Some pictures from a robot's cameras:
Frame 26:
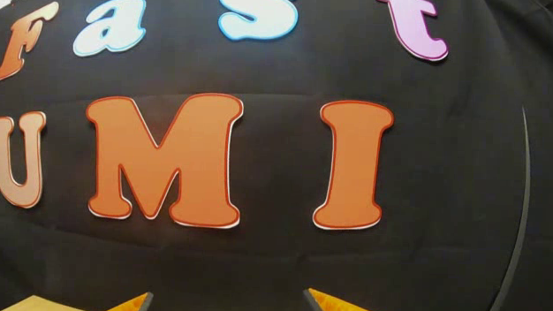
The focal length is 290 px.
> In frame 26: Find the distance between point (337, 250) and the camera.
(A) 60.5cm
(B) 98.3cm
A
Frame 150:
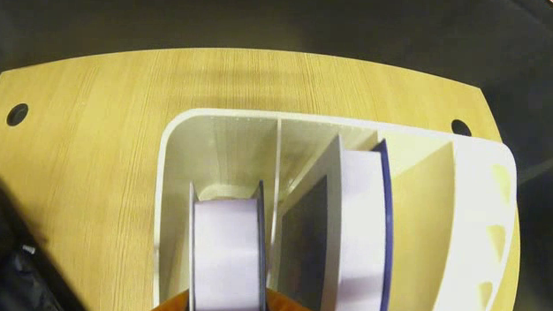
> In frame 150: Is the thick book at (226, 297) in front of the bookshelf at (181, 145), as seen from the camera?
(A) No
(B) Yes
B
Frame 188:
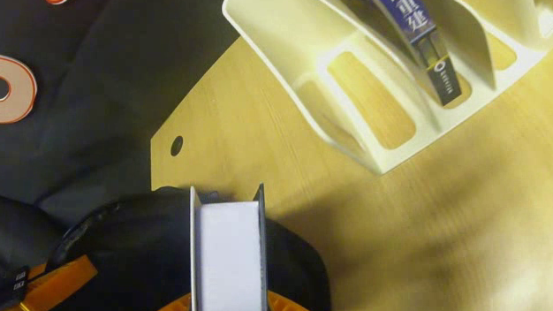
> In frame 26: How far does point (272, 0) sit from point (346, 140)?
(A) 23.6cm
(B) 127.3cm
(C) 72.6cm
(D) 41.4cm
D
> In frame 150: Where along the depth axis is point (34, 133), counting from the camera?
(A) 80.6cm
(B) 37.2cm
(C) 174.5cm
B
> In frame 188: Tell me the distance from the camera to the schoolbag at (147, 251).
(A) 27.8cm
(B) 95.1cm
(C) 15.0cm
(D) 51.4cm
A
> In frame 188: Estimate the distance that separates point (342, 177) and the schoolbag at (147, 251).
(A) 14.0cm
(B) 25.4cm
B
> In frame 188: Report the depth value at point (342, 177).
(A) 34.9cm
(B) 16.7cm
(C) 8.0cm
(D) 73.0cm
A
